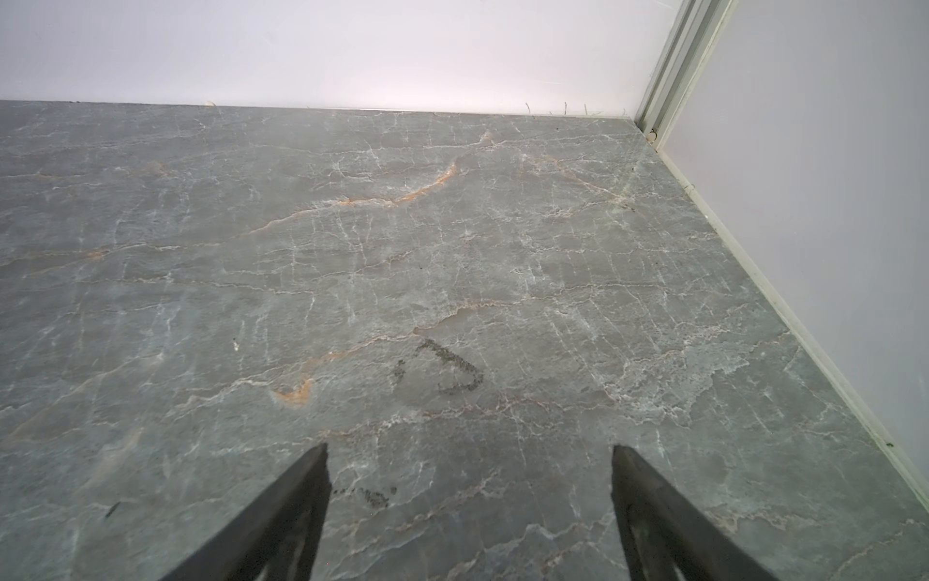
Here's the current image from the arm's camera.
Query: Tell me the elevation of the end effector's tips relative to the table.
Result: 2.7 inches
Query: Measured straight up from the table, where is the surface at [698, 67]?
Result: 2.2 inches
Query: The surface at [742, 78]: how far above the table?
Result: 2.7 inches
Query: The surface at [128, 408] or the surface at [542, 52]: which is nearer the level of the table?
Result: The surface at [128, 408]
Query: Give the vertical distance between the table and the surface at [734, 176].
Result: 0.6 inches
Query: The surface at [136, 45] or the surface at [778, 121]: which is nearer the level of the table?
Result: The surface at [136, 45]
